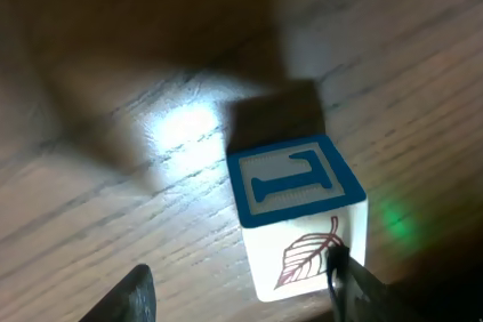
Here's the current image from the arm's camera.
The cube near 299,193 is approximately 29 mm in width.
